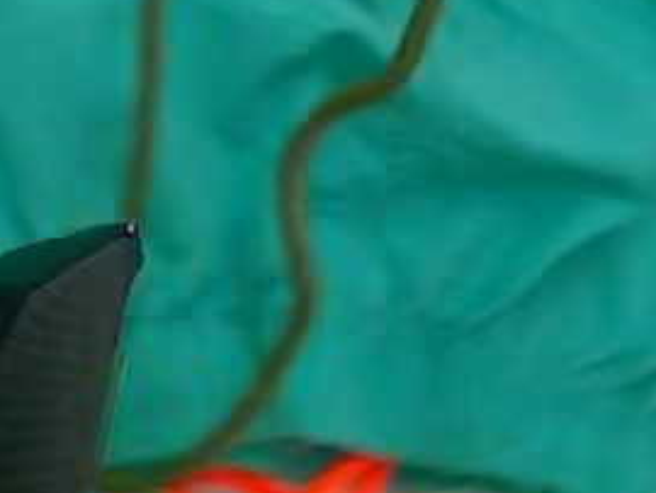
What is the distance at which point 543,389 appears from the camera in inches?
9.08

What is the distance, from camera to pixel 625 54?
0.891 ft

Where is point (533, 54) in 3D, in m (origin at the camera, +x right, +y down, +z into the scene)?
(0.055, -0.051, 0.250)

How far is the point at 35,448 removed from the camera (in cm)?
7.7

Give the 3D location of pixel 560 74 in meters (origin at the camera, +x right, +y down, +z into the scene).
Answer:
(0.062, -0.046, 0.251)

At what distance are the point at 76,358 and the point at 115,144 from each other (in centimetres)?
11.2

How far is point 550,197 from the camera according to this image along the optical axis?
242 millimetres

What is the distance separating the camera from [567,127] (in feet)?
0.788

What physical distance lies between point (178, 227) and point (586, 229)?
0.107 m

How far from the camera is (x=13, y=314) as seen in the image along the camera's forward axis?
74 millimetres

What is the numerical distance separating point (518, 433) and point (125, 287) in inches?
5.72

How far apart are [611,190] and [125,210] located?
0.129 metres

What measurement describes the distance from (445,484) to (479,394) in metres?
0.022

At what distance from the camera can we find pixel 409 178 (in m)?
0.225

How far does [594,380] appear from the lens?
0.238 meters

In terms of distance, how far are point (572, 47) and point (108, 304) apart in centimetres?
19.8

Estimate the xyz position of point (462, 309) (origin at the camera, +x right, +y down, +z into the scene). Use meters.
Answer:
(0.032, 0.015, 0.226)

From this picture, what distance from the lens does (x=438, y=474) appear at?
0.222 meters
